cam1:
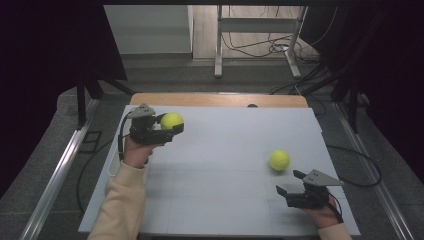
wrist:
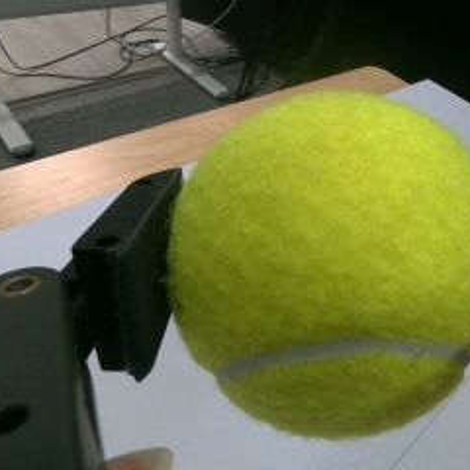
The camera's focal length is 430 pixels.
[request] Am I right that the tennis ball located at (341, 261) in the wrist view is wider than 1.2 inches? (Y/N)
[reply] Y.
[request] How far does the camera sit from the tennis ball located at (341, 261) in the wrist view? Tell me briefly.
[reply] 2 inches or so.
